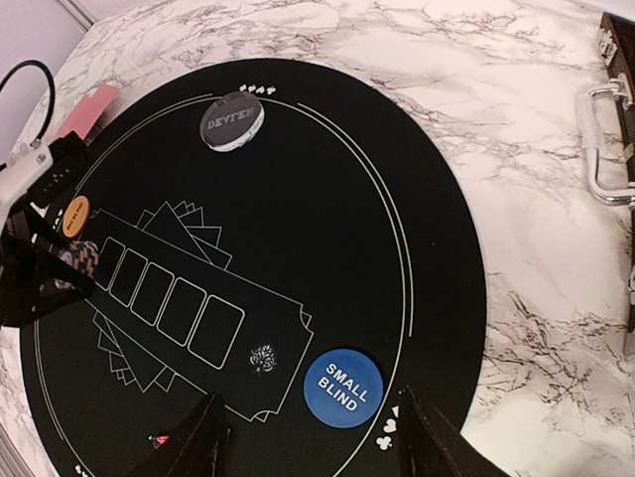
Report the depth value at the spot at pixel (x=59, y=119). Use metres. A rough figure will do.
0.43 m.
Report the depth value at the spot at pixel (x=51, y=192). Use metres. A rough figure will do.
0.18 m.
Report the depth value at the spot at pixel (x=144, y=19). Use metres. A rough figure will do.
0.45 m.
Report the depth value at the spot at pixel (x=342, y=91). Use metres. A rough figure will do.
0.27 m.
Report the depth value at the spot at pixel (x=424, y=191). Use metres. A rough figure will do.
0.22 m.
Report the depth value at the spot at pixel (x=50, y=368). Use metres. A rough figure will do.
0.27 m.
